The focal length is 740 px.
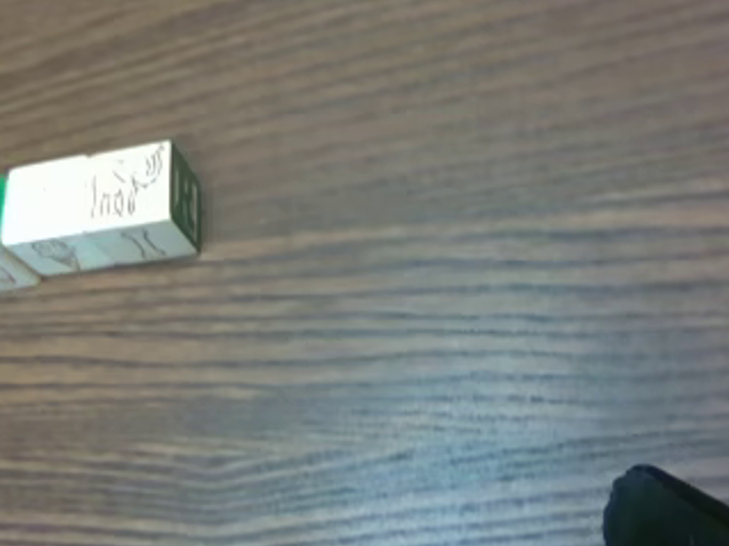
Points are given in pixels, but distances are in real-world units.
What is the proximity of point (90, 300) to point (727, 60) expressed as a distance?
0.225 meters

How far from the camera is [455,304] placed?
0.232 meters

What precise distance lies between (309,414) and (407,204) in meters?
0.075

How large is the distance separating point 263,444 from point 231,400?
1.7 centimetres

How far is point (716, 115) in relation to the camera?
24.6 centimetres

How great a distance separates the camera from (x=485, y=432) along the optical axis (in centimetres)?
21.6

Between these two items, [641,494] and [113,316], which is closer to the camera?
[641,494]

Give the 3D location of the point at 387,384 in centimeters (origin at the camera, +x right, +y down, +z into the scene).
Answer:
(0.6, 3.3, 22.5)

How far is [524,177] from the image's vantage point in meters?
0.246

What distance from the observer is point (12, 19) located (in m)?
0.311

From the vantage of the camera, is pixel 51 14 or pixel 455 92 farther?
pixel 51 14

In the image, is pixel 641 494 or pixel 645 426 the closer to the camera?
pixel 641 494

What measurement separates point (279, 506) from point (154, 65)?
0.178 m

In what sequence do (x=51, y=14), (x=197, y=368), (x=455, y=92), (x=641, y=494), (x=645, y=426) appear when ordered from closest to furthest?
(x=641, y=494), (x=645, y=426), (x=197, y=368), (x=455, y=92), (x=51, y=14)

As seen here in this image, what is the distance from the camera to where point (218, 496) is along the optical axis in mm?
218

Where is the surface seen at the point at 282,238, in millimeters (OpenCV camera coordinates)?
(-28, -12, 249)

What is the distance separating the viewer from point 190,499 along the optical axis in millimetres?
218

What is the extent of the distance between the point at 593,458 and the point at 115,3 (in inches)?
10.03

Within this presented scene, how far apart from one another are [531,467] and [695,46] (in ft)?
0.488

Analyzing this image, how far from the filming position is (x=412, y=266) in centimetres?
23.9

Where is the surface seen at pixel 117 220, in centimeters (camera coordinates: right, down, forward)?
(-7.8, -1.7, 22.5)

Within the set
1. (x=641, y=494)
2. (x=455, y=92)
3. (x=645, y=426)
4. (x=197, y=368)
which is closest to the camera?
(x=641, y=494)

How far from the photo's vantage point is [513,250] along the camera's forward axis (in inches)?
9.33
